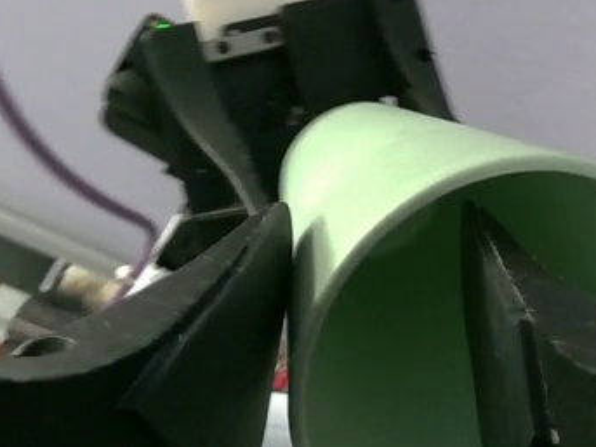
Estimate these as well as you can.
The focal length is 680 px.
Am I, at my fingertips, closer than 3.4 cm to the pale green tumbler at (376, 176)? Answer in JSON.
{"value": true}
